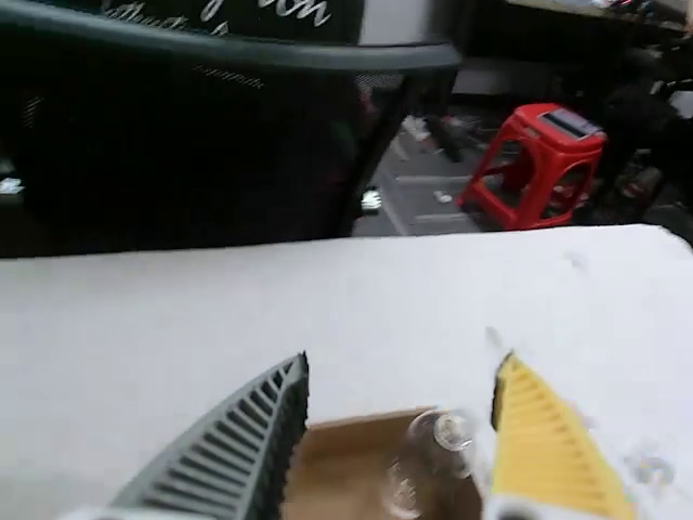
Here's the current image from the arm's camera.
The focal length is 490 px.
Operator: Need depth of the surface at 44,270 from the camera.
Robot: 40.8 cm.
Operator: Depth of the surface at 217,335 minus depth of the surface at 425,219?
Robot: -126.0 cm.
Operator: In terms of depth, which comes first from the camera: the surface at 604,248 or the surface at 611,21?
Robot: The surface at 604,248.
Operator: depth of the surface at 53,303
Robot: 38.8 cm.
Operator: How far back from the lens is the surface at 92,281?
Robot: 41.0 cm.
